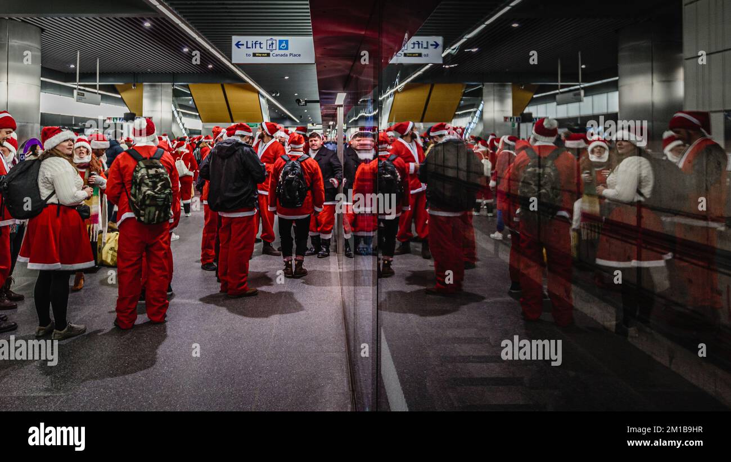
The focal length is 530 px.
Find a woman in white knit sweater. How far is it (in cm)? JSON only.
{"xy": [57, 233], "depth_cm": 419.6}
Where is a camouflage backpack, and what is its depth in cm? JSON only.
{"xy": [150, 189], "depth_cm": 440.1}
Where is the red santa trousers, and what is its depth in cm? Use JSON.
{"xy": [131, 269], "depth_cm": 450.4}
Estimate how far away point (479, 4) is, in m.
1.434
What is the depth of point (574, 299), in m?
1.426
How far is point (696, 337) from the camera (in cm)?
135.7
